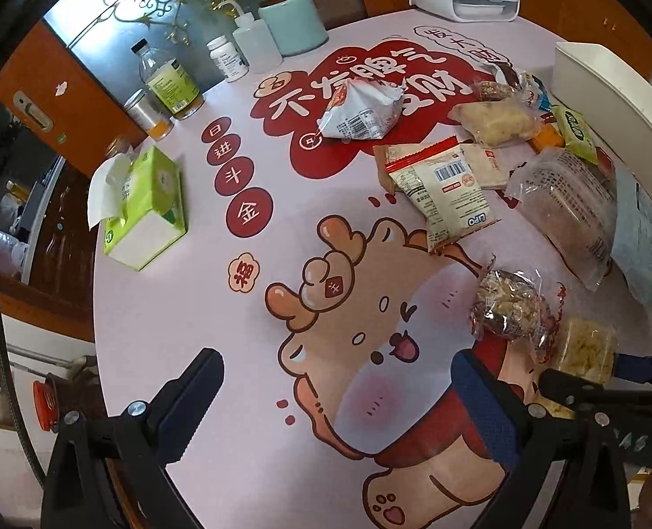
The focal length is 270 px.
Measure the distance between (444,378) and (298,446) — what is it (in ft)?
0.399

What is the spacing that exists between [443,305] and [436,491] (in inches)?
5.74

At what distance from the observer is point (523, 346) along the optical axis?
158 mm

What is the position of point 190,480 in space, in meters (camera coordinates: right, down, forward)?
(-0.137, 0.212, 0.181)

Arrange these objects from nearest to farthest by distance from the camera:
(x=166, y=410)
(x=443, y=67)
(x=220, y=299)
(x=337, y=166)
(x=166, y=410) → (x=220, y=299) → (x=337, y=166) → (x=443, y=67)

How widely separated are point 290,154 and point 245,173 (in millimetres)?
57

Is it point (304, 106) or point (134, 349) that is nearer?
point (134, 349)

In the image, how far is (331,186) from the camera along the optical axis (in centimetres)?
25.7

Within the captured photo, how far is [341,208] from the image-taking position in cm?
24.4

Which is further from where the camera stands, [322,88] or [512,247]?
[322,88]

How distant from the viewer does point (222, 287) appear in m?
0.248

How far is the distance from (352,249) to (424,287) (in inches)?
2.65

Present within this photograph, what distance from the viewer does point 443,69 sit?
0.294 metres

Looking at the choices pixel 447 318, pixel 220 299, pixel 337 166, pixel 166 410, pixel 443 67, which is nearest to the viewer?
pixel 166 410

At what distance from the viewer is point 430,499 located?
133 mm

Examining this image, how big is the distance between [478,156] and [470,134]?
50mm

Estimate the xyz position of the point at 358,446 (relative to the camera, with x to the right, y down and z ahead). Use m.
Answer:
(0.023, 0.132, 0.166)

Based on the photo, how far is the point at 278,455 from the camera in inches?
6.94

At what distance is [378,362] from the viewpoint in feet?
0.612

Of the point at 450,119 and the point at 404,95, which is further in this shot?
the point at 404,95

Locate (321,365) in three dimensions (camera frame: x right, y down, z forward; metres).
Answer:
(-0.004, 0.077, 0.197)

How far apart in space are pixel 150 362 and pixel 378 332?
9.67 inches

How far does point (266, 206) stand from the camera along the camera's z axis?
27.0 cm
